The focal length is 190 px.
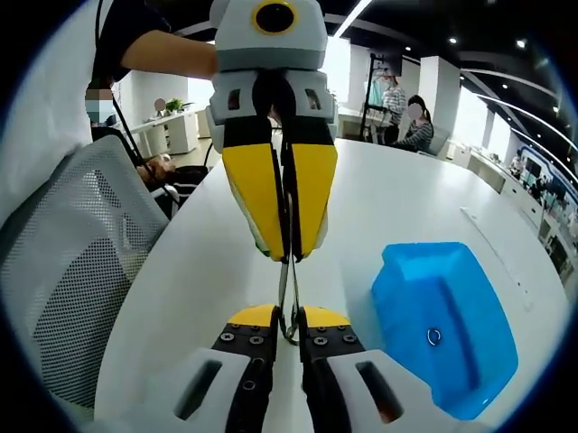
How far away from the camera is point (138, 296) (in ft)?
0.451

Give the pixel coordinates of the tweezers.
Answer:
[289,271]

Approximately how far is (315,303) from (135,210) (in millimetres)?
246

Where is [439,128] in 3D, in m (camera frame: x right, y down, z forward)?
(1.694, -1.042, 1.475)

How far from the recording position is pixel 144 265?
0.553 feet

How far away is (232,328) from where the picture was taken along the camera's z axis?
7.6 centimetres

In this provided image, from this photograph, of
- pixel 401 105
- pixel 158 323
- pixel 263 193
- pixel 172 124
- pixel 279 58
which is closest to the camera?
pixel 263 193

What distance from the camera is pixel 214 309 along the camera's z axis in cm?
14.4

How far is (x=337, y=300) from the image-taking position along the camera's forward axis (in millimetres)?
158

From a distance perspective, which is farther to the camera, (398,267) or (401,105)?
(401,105)

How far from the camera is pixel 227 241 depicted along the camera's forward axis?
0.213 m

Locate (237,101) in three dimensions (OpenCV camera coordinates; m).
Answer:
(-0.029, -0.066, 0.088)

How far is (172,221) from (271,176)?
0.753 ft

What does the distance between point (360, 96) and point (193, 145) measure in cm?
356.5

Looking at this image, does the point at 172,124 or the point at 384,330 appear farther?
the point at 172,124

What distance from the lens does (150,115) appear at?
294.3 cm

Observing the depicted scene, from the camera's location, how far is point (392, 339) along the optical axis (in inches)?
4.40

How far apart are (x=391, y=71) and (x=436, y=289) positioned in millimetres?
1906
